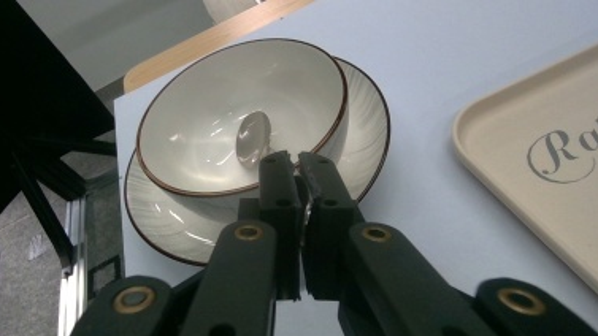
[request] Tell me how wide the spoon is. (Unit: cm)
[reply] 2.0cm
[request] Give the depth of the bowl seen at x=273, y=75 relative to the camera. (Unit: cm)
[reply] 21.0cm
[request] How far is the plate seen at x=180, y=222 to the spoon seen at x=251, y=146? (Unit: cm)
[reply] 6.5cm
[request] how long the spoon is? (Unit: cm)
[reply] 3.5cm
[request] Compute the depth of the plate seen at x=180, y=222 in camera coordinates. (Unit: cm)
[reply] 21.3cm
